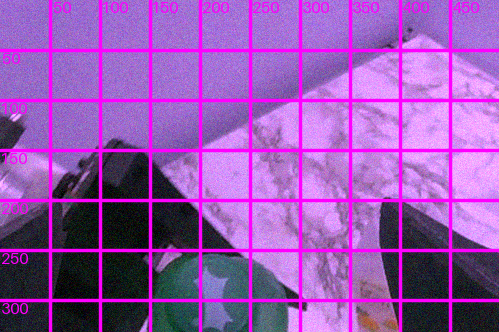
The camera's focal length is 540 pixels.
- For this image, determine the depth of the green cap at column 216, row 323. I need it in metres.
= 0.166
